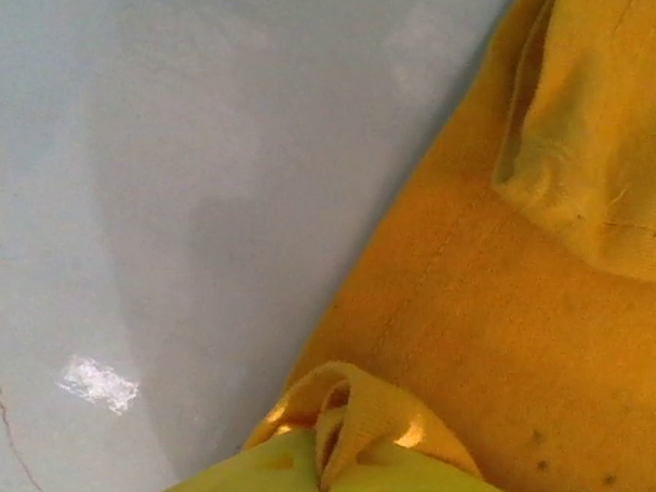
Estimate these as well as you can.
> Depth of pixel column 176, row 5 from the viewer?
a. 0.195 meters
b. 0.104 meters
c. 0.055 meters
b
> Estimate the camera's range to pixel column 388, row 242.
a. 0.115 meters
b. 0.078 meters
a
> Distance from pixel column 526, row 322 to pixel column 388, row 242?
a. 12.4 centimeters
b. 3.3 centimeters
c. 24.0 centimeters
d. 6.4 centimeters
b
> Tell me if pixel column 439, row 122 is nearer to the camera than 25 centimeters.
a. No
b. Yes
b
